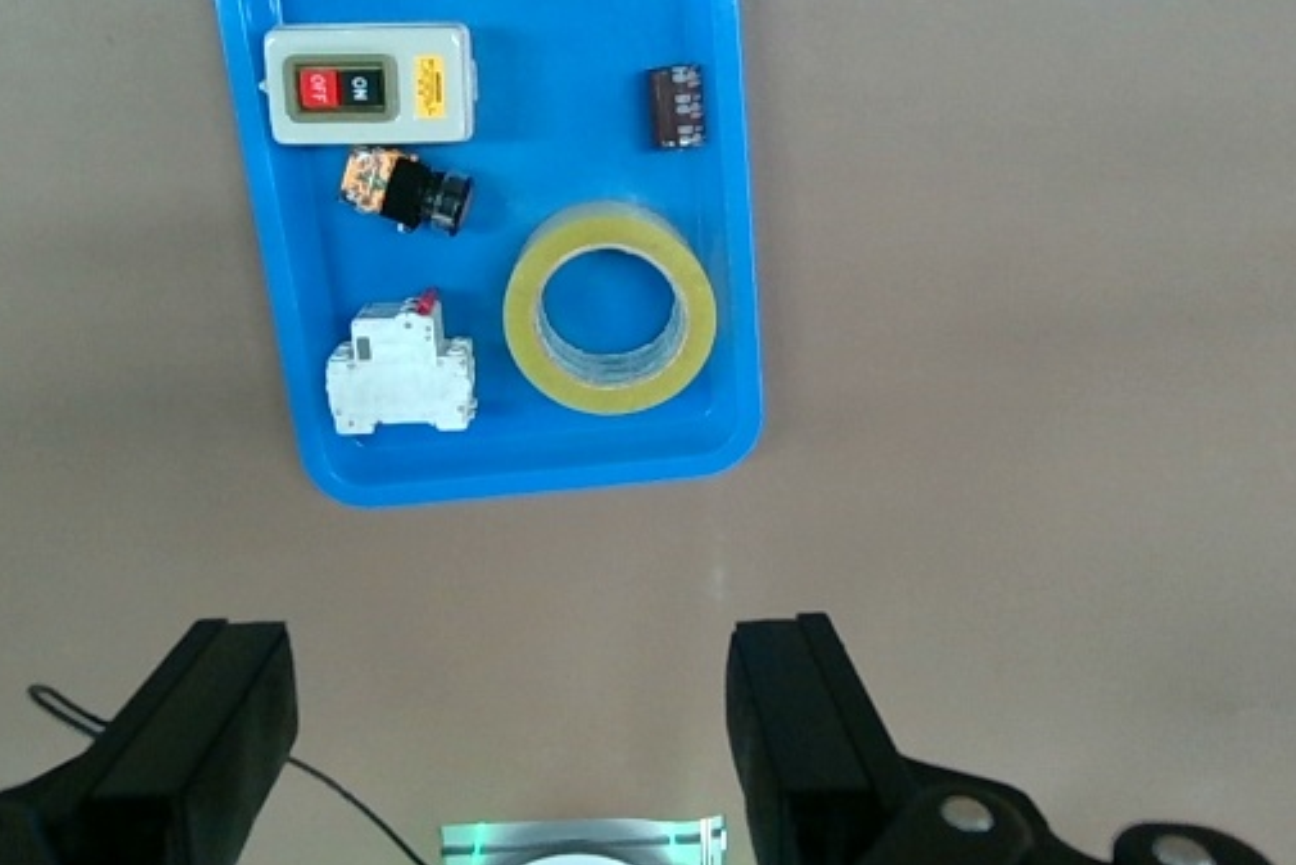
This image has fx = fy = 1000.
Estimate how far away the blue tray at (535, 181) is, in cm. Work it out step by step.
Physical size ~ 26.4 cm
Opposite edges: (256, 212), (748, 159)
Apparent size = sqrt((748 - 256)**2 + (212 - 159)**2) = 495 px
Distance = focal length * physical size / apparent size = 1000 * 26.4 / 495 = 53.3 cm
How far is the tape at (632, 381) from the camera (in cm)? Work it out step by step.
Physical size ~ 11.4 cm
Opposite edges: (609, 204), (609, 414)
Apparent size = 414 - 204 = 210 px
Distance = focal length * physical size / apparent size = 1000 * 11.4 / 210 = 54.3 cm
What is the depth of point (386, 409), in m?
0.552
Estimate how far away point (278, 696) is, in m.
0.169
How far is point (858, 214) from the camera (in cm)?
56.4
